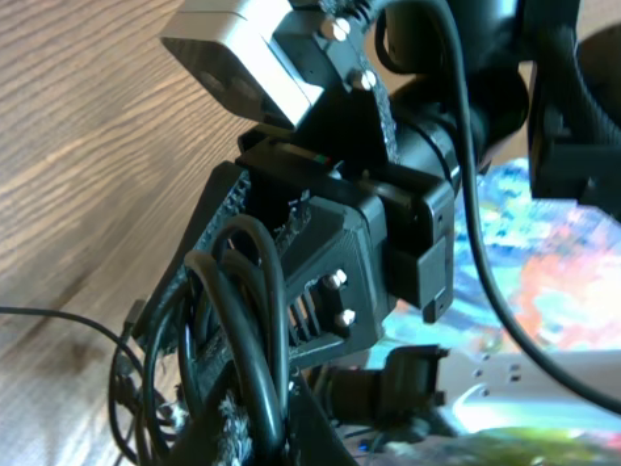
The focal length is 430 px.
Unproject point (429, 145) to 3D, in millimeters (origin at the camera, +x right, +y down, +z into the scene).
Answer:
(47, -35, 176)

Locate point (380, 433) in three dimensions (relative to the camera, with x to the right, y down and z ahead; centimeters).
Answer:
(6.8, 19.9, 42.9)

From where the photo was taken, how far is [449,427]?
395 millimetres

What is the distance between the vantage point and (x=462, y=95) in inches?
6.98

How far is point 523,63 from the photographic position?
186 mm

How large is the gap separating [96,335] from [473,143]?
298 millimetres

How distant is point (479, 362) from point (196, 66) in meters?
0.368

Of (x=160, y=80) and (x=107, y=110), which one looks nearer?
(x=107, y=110)

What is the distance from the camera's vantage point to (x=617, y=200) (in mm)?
185

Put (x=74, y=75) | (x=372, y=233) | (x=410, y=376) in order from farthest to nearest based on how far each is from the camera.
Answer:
(x=410, y=376) > (x=74, y=75) > (x=372, y=233)

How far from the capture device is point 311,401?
7.4 cm

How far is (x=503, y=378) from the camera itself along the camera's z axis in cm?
37.7

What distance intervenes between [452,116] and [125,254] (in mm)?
288

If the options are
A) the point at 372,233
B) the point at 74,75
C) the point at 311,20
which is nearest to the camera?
the point at 311,20

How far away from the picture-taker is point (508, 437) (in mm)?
1424

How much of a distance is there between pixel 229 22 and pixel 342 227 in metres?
0.067

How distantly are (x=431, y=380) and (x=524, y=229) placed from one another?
2.180 ft

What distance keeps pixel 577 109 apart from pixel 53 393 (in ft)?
1.141

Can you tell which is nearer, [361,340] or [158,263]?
[361,340]

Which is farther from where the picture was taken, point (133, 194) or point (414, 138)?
point (133, 194)

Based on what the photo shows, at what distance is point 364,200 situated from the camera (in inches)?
5.51

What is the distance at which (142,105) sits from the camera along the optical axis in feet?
1.328

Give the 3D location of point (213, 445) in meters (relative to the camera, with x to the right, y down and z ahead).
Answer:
(-0.014, 0.030, 0.059)
